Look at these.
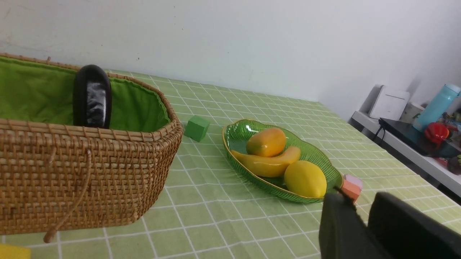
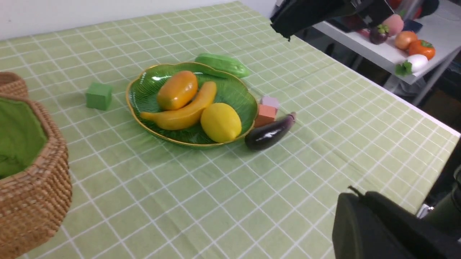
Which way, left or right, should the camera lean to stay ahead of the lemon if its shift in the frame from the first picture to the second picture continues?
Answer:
left
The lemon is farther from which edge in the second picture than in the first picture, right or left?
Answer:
right
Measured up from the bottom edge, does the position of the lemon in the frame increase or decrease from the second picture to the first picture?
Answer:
decrease
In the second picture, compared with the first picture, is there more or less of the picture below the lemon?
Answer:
more
